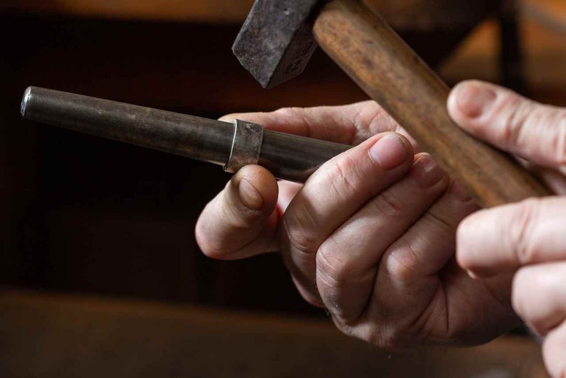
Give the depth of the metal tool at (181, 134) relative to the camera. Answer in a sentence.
From where the picture was taken, the metal tool at (181, 134) is about 12.3 in away.
